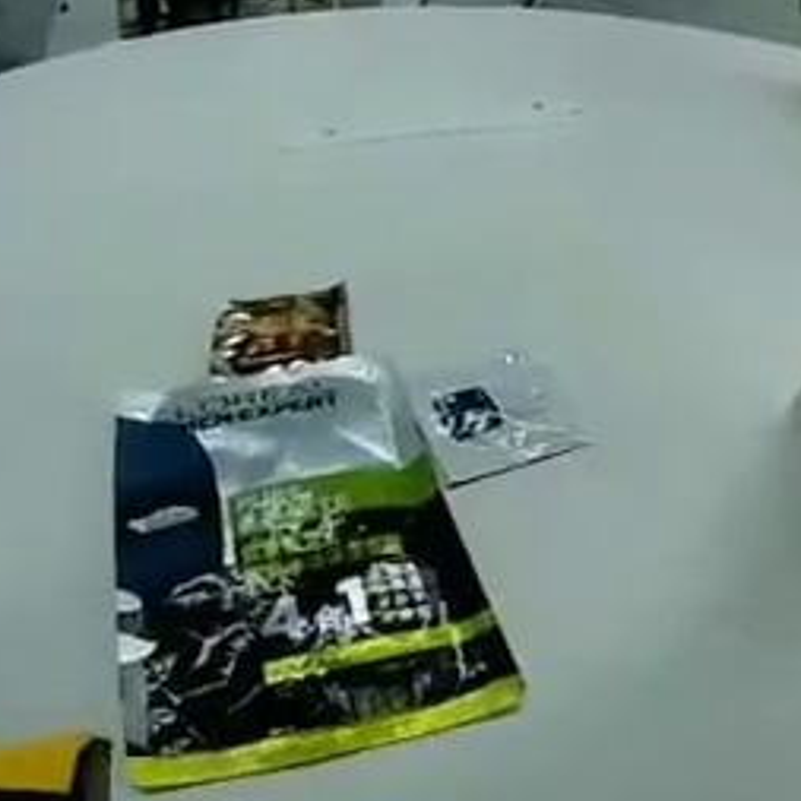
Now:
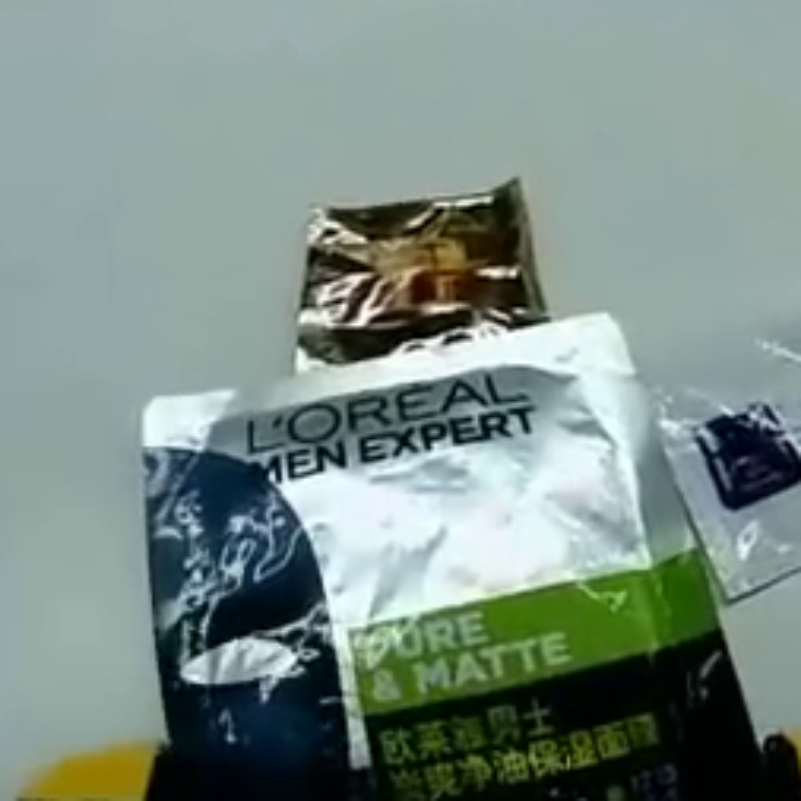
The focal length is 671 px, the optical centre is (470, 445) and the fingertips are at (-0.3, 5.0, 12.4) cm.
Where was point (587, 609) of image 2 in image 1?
[361, 483]
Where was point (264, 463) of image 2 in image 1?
[185, 424]
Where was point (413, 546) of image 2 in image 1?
[267, 457]
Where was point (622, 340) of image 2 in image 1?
[394, 362]
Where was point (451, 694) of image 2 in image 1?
[283, 524]
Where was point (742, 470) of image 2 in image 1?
[461, 420]
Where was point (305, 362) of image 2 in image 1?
[213, 375]
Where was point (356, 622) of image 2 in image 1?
[232, 491]
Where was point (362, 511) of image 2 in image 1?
[239, 443]
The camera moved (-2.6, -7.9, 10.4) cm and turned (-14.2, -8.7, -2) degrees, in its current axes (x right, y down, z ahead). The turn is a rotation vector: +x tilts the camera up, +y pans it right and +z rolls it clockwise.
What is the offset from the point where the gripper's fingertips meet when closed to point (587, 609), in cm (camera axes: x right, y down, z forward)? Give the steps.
Match in image 1: (361, 483)
Lens distortion: small
Corrected for the turn = (361, 483) rotated by (14.2, 8.7, 2) degrees = (465, 313)
Disparity in y = 313 - 609 = -296 px
Pixels from centre = 313 - 445 = -132 px
Depth = (focal length × move down - pixels from centre × move ahead) / disparity = (671 × (-7.9) - (-132) × 10.4) / (-296) = (-5300.9 - (-1372.8)) / (-296) = -3928.1 / (-296) = 13.3 cm
Right of the camera ≈ 2.4 cm
Down from the camera ≈ 3.4 cm
Offset = (right, down, depth) - fingertips = (2.4, 3.4, 13.3) - (-0.3, 5.0, 12.4) = (2.7, -1.6, 0.9) cm
Would closing now pinch that exact spot? maybe
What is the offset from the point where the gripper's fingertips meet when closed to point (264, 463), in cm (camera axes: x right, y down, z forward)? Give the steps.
Match in image 1: (185, 424)
Lens distortion: significant, but it mostly cancels in the depth
Corrected for the turn = (185, 424) rotated by (14.2, 8.7, 2) degrees = (294, 250)
Disparity in y = 250 - 463 = -213 px
Pixels from centre = 250 - 445 = -195 px
Depth = (focal length × move down - pixels from centre × move ahead) / disparity = (671 × (-7.9) - (-195) × 10.4) / (-213) = (-5300.9 - (-2028)) / (-213) = -3272.9 / (-213) = 15.4 cm
Right of the camera ≈ -4.9 cm
Down from the camera ≈ 0.4 cm
Offset = (right, down, depth) - fingertips = (-4.9, 0.4, 15.4) - (-0.3, 5.0, 12.4) = (-4.6, -4.6, 3.0) cm
Would closing now pinch that exact spot? no
